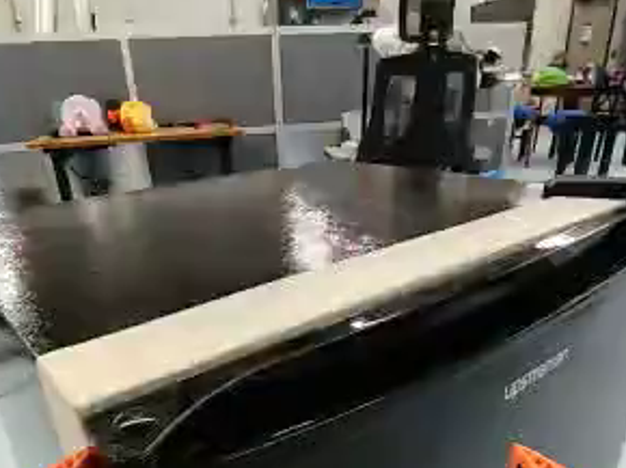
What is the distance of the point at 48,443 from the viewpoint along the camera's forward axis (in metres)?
0.222

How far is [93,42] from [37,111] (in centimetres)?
46.0

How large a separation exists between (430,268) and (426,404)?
0.073 m

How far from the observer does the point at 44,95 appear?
9.364ft

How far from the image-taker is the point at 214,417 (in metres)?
0.159

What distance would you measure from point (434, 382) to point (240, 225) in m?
0.194

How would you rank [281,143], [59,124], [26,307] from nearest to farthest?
[26,307]
[59,124]
[281,143]

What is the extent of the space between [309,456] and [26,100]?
3.122 meters

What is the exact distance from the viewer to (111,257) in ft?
1.000

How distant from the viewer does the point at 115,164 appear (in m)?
3.100

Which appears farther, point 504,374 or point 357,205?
point 357,205

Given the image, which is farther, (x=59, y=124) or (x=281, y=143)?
(x=281, y=143)

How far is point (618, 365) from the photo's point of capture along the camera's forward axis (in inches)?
14.90

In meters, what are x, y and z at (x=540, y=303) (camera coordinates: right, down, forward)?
(0.122, 0.038, 0.277)

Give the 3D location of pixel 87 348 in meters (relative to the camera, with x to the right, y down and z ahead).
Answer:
(-0.088, 0.044, 0.194)

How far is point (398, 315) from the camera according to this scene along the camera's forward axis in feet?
0.724

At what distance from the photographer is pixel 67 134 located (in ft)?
8.750

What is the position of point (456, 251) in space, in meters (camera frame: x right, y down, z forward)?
(0.079, 0.011, 0.291)

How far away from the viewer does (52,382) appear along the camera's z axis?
0.173 m

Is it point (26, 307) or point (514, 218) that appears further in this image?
point (514, 218)

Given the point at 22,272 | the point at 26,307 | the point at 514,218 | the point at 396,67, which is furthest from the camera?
the point at 396,67

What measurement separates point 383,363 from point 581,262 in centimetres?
17.2

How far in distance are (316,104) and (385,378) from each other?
11.138ft
